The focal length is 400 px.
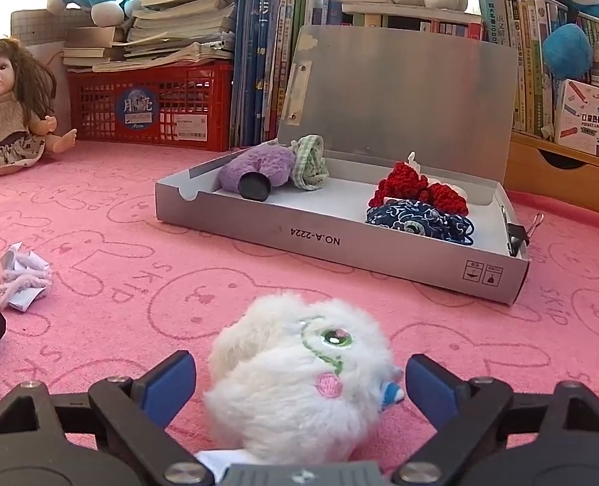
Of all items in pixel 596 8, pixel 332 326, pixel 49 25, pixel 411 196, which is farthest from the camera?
pixel 49 25

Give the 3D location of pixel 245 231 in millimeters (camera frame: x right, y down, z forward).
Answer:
(-41, -9, 304)

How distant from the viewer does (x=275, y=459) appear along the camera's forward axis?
0.104 m

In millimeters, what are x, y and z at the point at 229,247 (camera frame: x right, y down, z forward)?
(-53, 3, 300)

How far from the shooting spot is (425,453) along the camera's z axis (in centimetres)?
6.0

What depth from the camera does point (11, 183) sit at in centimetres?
44.3

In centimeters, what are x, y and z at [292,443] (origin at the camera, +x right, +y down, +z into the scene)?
(-0.2, 5.7, 10.5)

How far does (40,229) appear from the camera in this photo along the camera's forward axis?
31.3 centimetres

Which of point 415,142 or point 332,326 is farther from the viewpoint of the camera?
point 415,142

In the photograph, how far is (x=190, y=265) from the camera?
10.76 inches

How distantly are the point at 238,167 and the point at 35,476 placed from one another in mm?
378

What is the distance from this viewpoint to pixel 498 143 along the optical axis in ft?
1.491

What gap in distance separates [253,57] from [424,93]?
10.18 inches

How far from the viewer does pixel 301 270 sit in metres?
0.275

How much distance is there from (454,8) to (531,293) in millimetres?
440

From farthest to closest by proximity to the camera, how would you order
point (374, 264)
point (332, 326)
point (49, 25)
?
point (49, 25), point (374, 264), point (332, 326)

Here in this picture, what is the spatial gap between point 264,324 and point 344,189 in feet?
1.080

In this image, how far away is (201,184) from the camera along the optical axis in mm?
387

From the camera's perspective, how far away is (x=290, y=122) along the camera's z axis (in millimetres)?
550

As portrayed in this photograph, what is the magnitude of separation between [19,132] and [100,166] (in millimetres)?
166

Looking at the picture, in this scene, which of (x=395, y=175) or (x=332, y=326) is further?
(x=395, y=175)

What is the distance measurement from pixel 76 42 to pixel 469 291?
2.593 feet

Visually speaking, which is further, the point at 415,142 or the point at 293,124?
the point at 293,124
